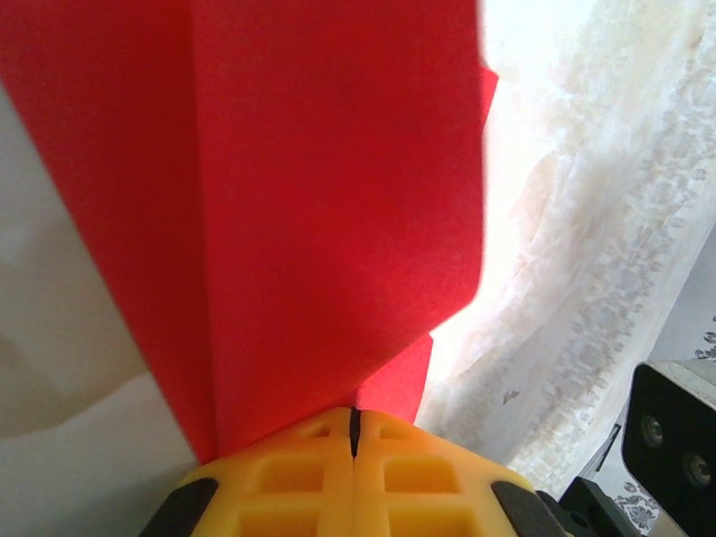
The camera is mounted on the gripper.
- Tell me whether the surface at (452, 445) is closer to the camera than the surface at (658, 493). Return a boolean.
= true
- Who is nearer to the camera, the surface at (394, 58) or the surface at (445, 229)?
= surface at (394, 58)
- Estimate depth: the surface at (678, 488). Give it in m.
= 0.131
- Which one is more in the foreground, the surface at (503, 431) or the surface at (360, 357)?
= surface at (360, 357)
